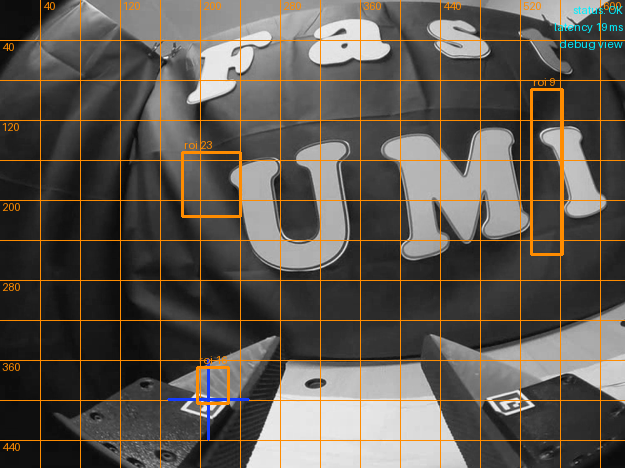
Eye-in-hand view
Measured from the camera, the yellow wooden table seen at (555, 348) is fifteen inches away.
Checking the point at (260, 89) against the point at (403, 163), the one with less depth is the point at (403, 163).
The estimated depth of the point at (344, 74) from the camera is twenty-one inches.
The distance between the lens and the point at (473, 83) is nineteen inches.
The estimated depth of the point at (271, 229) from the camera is twenty-three inches.
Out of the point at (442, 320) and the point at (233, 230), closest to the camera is the point at (442, 320).
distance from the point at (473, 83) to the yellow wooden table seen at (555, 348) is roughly thirty inches
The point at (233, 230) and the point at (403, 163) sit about seventeen inches from each other.
